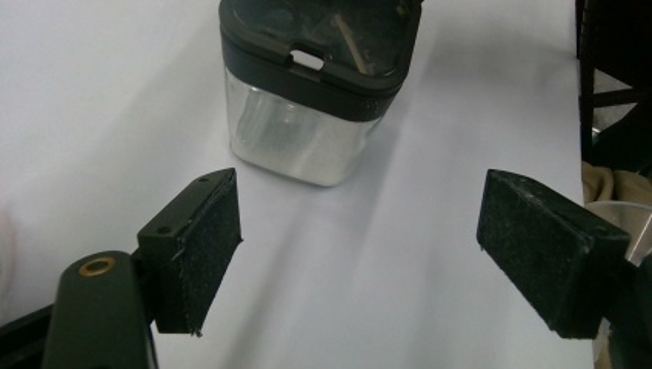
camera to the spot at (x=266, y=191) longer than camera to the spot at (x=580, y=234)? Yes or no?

yes

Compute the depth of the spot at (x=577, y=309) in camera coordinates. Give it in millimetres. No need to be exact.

70

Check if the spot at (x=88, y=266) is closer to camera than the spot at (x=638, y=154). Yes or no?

yes

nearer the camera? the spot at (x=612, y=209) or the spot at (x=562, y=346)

spot at (x=562, y=346)

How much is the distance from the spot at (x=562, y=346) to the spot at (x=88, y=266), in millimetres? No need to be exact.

230

